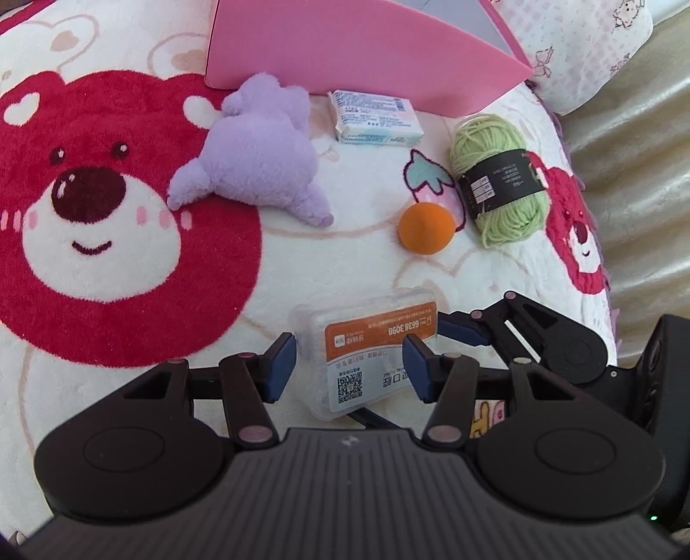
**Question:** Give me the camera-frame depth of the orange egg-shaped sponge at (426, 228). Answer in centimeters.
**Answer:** 22.2 centimeters

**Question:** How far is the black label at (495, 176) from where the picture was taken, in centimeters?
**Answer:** 24.5 centimeters

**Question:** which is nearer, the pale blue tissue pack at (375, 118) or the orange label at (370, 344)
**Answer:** The orange label

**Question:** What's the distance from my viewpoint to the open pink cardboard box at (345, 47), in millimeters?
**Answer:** 190 millimeters

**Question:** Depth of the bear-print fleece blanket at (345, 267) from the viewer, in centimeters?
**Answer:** 21.8 centimeters

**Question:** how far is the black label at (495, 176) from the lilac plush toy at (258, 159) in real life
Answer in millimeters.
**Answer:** 191 millimeters

